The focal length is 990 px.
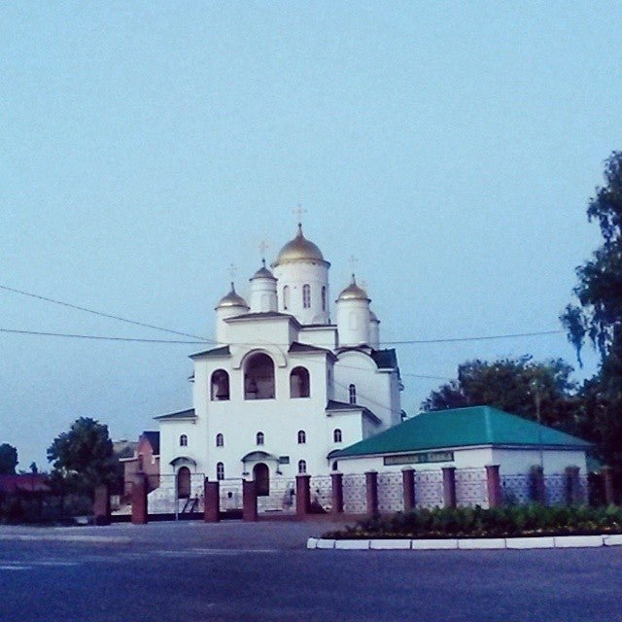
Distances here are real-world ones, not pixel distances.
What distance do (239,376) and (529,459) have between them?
18274mm

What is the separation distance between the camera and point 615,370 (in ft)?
103

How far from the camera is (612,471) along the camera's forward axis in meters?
36.4

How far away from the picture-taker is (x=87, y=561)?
1656 centimetres

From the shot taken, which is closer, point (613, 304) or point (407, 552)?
point (407, 552)

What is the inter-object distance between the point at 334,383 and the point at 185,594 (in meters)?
47.2

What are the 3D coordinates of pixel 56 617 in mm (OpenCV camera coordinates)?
(-2207, 2663, 8602)

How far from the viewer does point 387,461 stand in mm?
37906

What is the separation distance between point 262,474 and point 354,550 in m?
32.3

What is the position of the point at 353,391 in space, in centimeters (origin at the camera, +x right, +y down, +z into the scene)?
(246, 466, 5759)

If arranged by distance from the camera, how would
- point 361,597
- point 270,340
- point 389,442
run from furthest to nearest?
point 270,340 → point 389,442 → point 361,597

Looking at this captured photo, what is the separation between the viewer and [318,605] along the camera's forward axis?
9.08m

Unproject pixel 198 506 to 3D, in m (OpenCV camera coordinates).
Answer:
(-5.15, 8.99, 45.47)

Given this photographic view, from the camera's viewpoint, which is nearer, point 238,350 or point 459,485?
point 459,485

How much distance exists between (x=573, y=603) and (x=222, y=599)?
3.38m

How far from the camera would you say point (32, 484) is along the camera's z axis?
5366cm

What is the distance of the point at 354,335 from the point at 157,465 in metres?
19.2

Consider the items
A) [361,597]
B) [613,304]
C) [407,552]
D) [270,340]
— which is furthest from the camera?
[270,340]

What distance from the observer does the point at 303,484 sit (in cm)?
3594

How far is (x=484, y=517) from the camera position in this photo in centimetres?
1831

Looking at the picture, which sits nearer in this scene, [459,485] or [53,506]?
[459,485]

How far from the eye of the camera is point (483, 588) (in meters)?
10.2

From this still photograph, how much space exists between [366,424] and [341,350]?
302 inches
